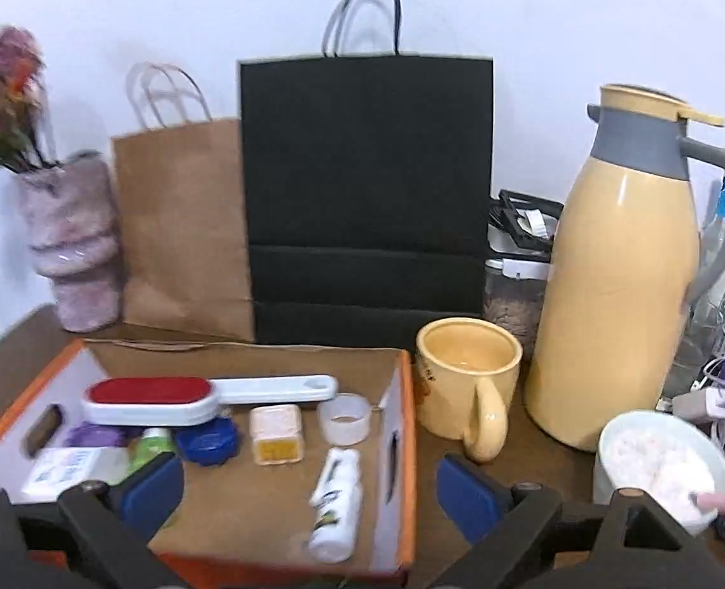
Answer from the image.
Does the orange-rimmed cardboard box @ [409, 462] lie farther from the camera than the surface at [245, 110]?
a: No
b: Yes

a: No

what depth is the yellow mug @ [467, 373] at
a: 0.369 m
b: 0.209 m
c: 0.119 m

a: 0.369 m

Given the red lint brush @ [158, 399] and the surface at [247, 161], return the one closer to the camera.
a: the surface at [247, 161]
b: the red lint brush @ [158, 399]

b: the red lint brush @ [158, 399]

